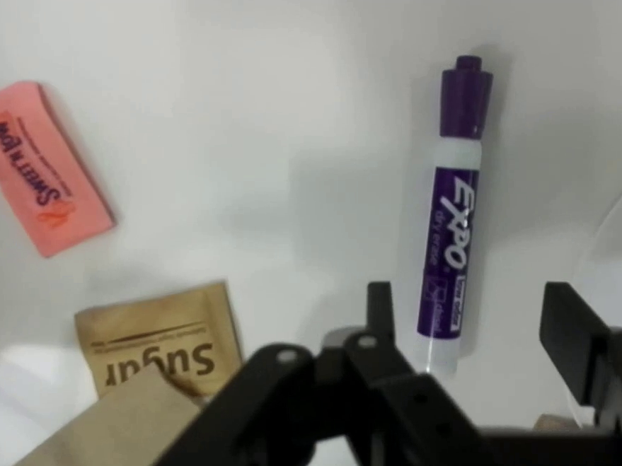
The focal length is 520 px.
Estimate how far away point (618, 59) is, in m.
0.189
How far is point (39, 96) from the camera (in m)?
0.188
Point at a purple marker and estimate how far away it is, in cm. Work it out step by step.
Position in the image: (467, 80)
Edge pixels: (431, 212), (472, 216)
Size in pixels = √((472 − 431)² + (216 − 212)²) = 41 px
Real size ≈ 1.5 cm
Distance from the camera = focal length × real size / size in pixels = 520 × 1.5 / 41 = 19.0 cm
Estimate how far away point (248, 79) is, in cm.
18.9
